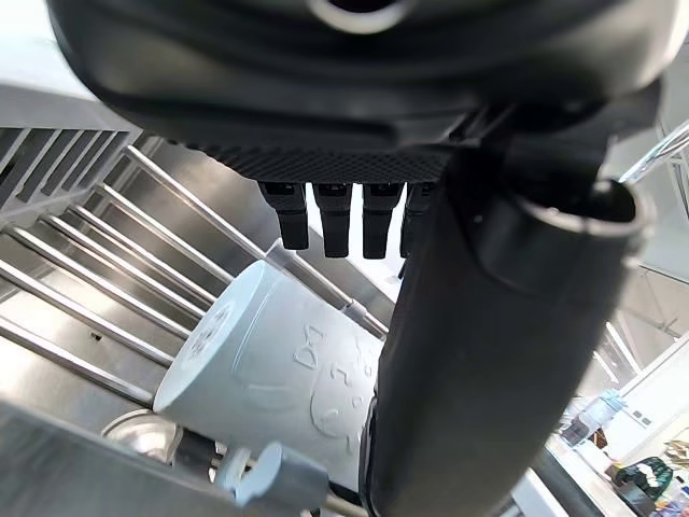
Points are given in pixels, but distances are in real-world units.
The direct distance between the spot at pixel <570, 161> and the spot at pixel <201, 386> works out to 12.0 cm.
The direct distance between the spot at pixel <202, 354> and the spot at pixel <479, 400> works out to 10.3 cm.
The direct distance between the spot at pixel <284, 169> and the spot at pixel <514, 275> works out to 5.8 cm.
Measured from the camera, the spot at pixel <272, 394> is 12.0 cm away.
